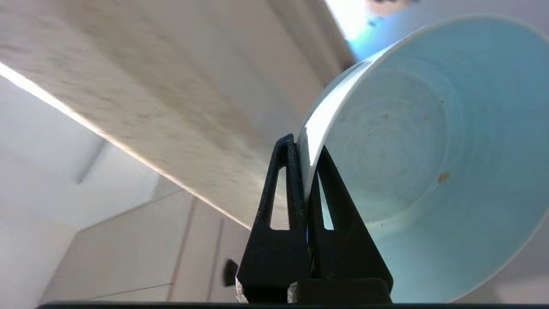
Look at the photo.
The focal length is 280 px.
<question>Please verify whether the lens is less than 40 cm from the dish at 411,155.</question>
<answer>yes</answer>
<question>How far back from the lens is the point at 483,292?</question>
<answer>28.0 cm</answer>
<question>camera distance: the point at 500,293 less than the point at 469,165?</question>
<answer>no</answer>
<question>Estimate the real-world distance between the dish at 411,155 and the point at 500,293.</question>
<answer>21.3 cm</answer>
